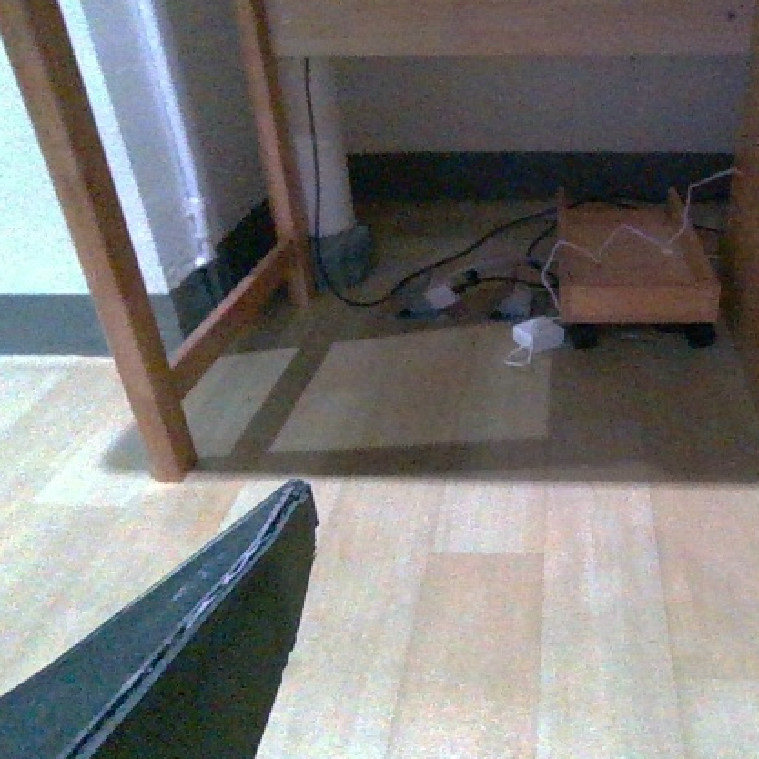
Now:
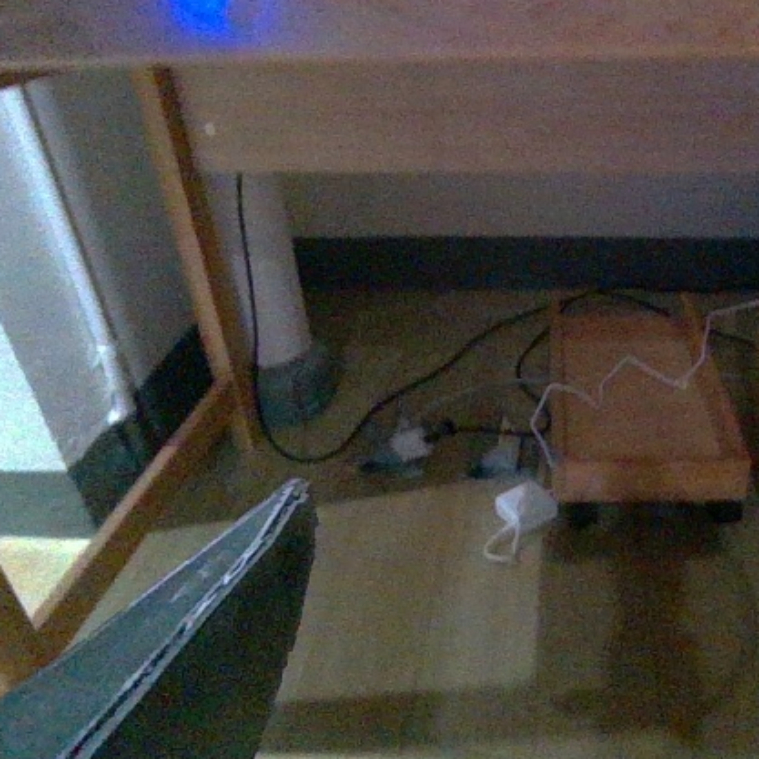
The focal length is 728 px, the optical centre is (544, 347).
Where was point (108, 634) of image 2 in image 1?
on the gripper
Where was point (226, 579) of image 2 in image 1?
on the gripper
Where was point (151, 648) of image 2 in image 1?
on the gripper
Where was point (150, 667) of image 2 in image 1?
on the gripper
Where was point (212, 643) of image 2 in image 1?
on the gripper
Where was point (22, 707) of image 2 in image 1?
on the gripper
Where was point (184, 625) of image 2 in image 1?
on the gripper
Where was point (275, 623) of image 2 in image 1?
on the gripper
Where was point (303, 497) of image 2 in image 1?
on the gripper
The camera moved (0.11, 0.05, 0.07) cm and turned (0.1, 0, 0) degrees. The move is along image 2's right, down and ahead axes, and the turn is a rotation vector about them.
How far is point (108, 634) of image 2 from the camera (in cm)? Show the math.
In image 1: it moves with the camera, so can't triangulate
Depth by eye: about 7.1 cm
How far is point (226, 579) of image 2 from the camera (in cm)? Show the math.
In image 1: it moves with the camera, so can't triangulate
Depth by eye: about 7.8 cm
